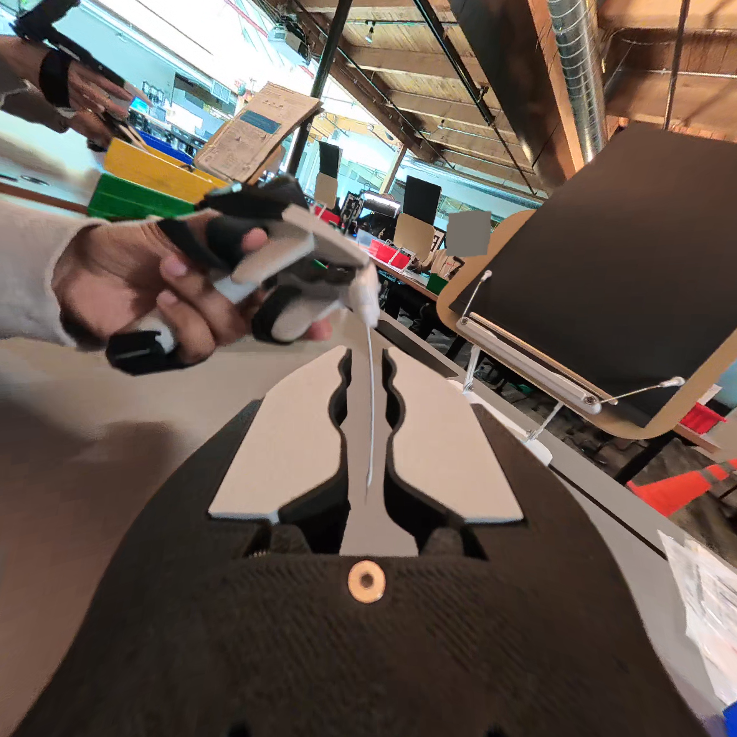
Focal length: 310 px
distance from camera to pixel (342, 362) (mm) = 116
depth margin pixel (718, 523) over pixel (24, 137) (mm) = 2119
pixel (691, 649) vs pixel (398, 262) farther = pixel (398, 262)
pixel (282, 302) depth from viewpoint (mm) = 208
